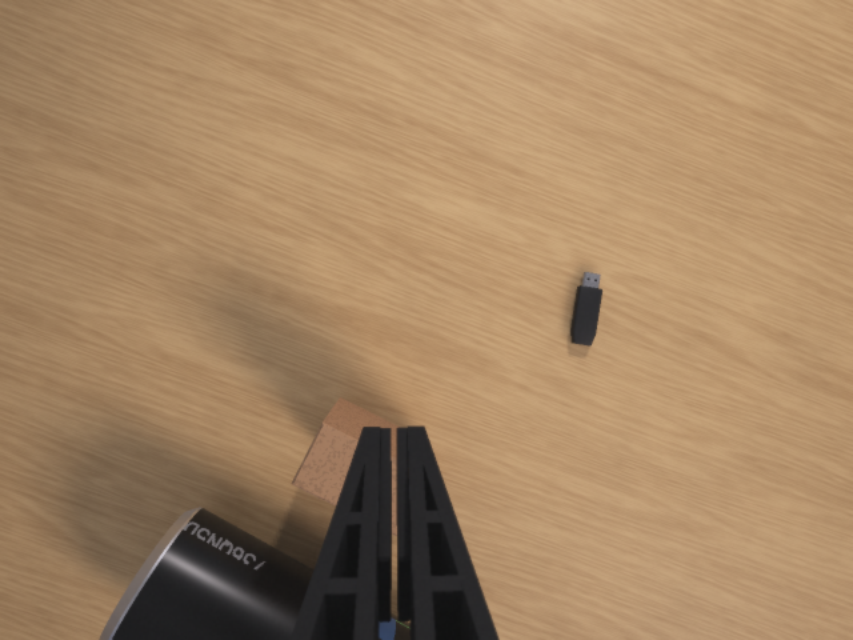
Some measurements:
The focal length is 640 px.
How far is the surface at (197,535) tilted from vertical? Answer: Approx. 23°
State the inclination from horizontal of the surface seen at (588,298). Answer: Approx. 0°
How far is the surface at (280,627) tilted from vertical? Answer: Approx. 51°
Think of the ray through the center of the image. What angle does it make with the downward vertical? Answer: Approx. 3°
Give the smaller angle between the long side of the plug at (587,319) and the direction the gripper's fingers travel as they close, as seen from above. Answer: Approx. 81°
